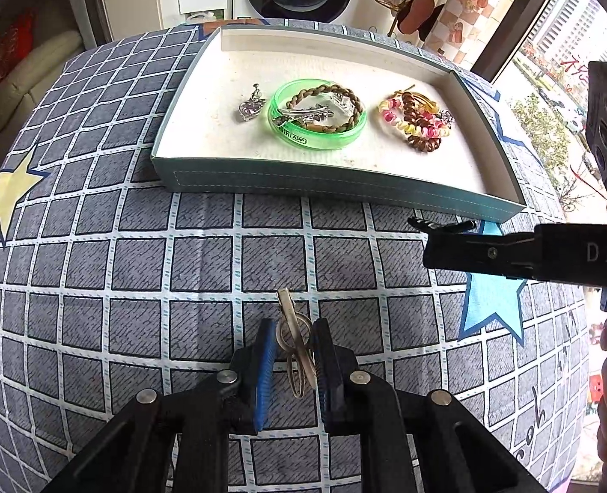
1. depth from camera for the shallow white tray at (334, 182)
Approx. 15.6 cm.
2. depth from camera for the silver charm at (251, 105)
Approx. 18.9 cm.
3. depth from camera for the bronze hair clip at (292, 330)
Approx. 12.8 cm.
